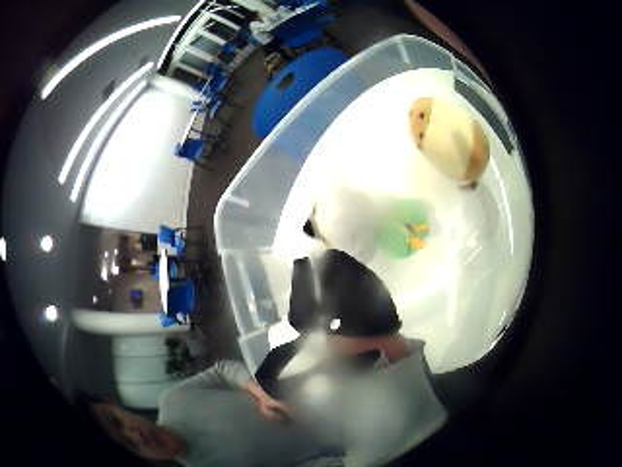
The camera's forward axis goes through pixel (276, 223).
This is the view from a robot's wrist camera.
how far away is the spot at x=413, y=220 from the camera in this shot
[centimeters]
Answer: Looks like 18.3 centimeters.
